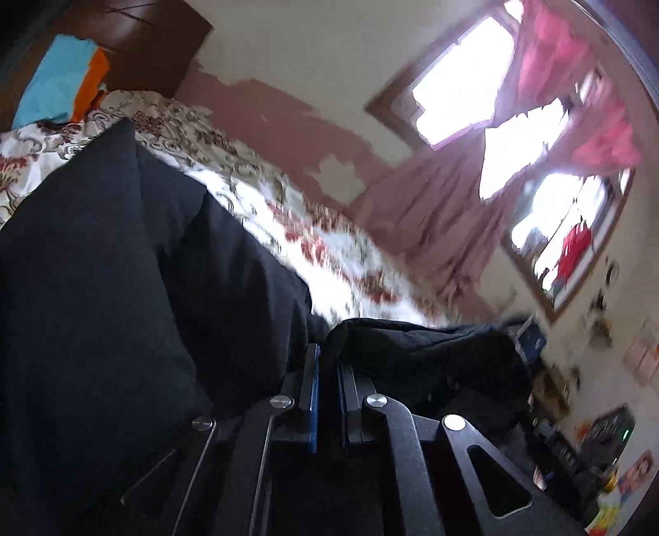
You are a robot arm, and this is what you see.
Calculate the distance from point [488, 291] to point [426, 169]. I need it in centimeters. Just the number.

72.8

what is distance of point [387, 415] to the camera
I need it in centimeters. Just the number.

6.6

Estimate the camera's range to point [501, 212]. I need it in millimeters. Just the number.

968

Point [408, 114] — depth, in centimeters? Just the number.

90.0

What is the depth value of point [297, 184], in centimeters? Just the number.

103.7

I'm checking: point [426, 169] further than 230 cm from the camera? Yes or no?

no

